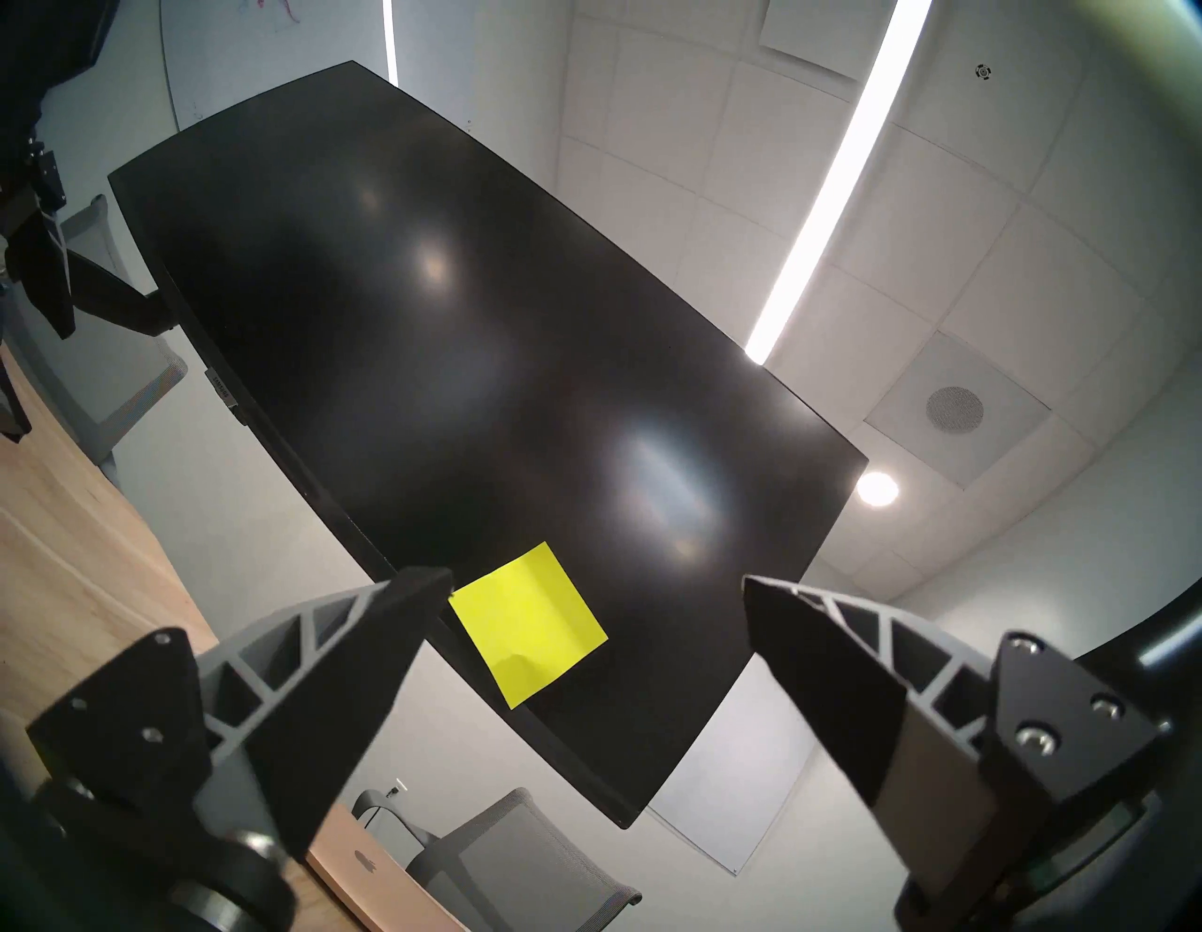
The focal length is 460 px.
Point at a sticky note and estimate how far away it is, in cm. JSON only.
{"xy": [523, 613], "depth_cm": 28.0}
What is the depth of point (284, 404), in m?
0.309
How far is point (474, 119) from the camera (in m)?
2.000
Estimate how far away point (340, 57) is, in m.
1.365
